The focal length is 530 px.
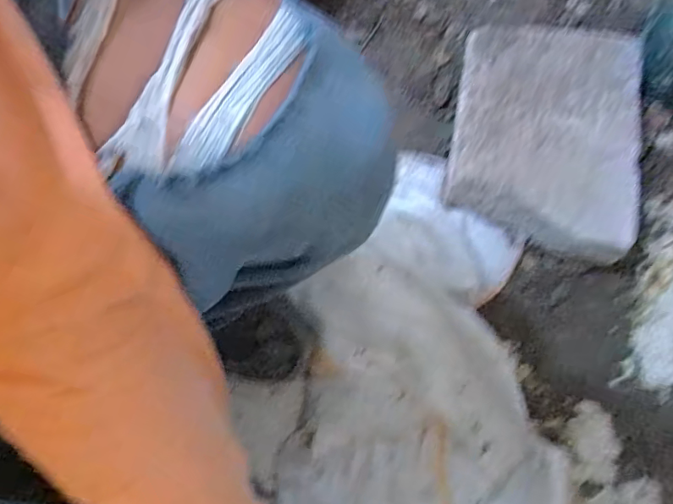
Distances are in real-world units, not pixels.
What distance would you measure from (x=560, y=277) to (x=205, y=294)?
510mm

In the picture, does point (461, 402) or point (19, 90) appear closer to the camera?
point (19, 90)

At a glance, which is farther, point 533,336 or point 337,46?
point 533,336

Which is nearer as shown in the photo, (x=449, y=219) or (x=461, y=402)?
(x=461, y=402)

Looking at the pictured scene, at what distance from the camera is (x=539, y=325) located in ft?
2.04

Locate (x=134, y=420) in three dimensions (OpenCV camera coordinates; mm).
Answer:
(-85, 71, 224)

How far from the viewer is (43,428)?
0.22 meters

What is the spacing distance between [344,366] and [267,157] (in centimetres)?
43.3

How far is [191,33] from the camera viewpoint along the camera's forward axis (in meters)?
0.17

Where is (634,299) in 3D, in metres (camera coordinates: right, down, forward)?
(0.356, 0.057, 0.636)

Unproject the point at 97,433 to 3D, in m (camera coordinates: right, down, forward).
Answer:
(-0.100, 0.076, 0.222)

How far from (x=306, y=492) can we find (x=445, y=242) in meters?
0.31

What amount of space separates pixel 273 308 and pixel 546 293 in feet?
1.05

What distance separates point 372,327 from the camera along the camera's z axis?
573mm

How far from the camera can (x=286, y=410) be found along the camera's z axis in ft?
1.89

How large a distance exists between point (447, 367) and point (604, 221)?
224 mm

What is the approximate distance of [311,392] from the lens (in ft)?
1.89

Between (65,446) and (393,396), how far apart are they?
0.39 m

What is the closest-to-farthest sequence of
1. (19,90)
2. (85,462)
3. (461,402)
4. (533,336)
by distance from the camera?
1. (19,90)
2. (85,462)
3. (461,402)
4. (533,336)

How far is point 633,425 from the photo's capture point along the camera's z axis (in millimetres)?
592

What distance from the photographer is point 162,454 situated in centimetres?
23.5

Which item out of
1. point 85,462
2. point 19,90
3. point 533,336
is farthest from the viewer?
point 533,336

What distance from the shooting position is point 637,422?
593 millimetres
